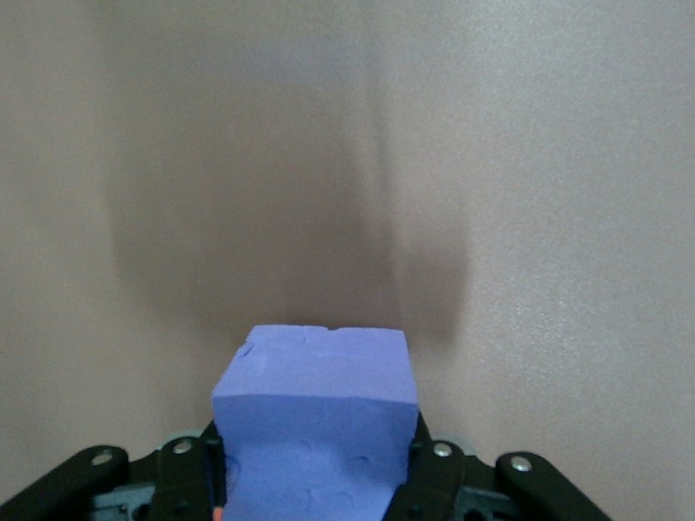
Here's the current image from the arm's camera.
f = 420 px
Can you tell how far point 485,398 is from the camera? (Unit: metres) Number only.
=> 0.169
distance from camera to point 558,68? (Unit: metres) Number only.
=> 0.141
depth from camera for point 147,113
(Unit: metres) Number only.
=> 0.168
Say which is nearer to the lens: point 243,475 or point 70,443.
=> point 243,475
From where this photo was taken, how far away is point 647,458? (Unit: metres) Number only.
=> 0.163
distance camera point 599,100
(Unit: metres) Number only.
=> 0.141
